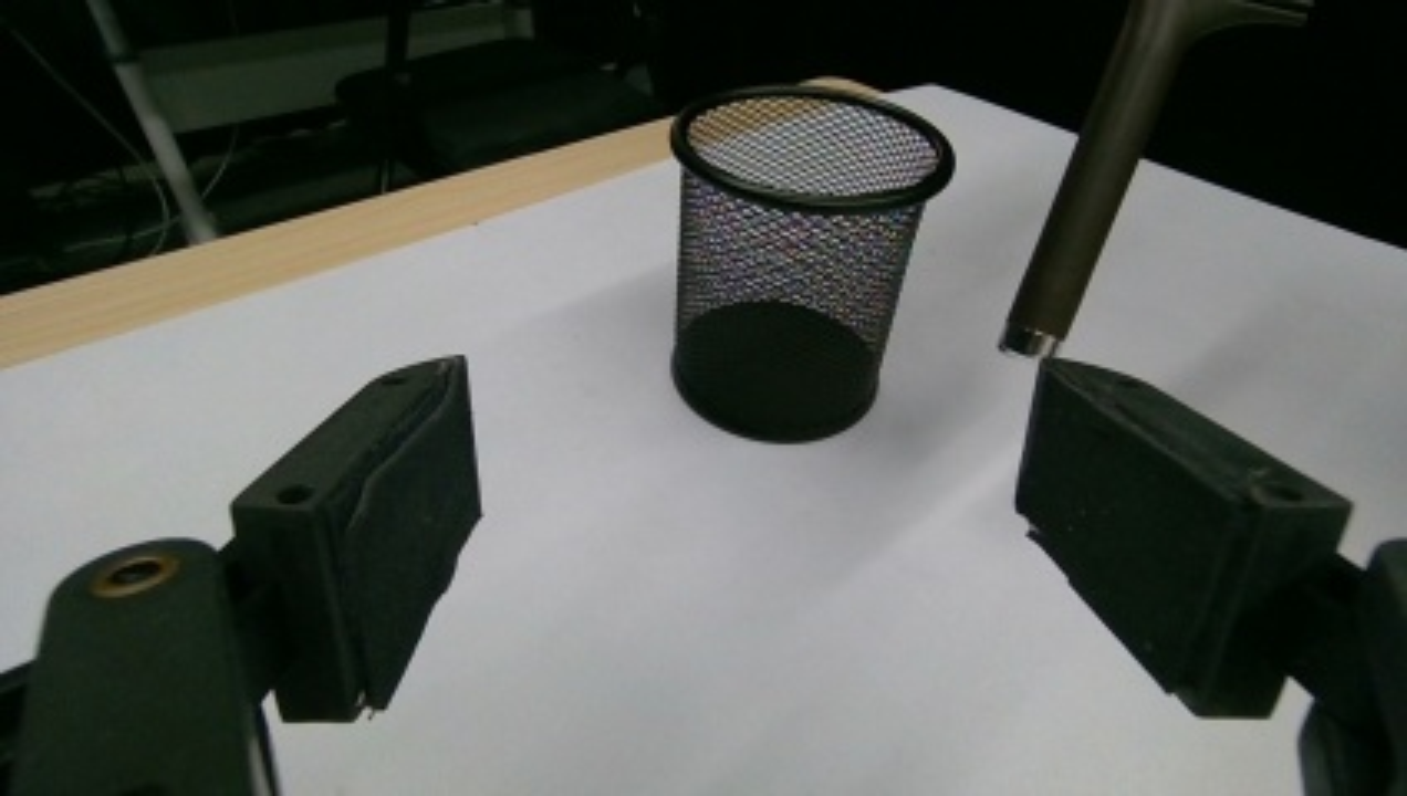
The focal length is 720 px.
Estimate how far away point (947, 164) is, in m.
0.22
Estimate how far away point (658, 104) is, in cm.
109.5
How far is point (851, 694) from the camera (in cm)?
19.6
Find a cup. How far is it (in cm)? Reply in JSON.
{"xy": [814, 164], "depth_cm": 27.5}
